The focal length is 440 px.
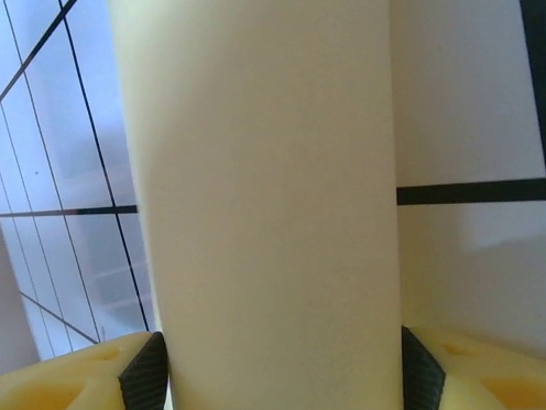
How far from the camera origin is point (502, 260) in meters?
0.081

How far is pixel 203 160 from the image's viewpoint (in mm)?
76

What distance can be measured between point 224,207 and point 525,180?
0.171 ft

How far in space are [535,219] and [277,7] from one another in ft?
0.185

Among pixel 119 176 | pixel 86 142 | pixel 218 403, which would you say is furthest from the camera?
pixel 86 142

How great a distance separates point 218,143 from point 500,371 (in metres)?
0.060

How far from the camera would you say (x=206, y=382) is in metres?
0.085

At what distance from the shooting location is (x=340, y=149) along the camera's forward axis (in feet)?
0.242

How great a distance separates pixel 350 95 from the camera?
0.072 m

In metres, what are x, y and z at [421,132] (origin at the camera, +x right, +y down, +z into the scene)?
(0.029, -0.014, 0.086)

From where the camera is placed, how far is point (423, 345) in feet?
0.260

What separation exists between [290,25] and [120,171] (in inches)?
6.15

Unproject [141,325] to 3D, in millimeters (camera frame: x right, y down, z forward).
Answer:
(-72, 66, 238)

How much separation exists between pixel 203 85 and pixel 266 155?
1.6 cm

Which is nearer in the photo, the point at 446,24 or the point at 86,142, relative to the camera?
the point at 446,24

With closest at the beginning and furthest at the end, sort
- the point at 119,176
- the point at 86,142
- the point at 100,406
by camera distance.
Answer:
the point at 100,406
the point at 119,176
the point at 86,142

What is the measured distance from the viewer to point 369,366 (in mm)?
83

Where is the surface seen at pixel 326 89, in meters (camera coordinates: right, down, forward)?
(0.009, -0.019, 0.071)

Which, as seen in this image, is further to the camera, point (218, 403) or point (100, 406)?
point (218, 403)

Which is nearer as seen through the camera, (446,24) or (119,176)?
(446,24)

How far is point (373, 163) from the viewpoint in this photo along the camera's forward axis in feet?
0.250

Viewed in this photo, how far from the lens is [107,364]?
0.246 feet
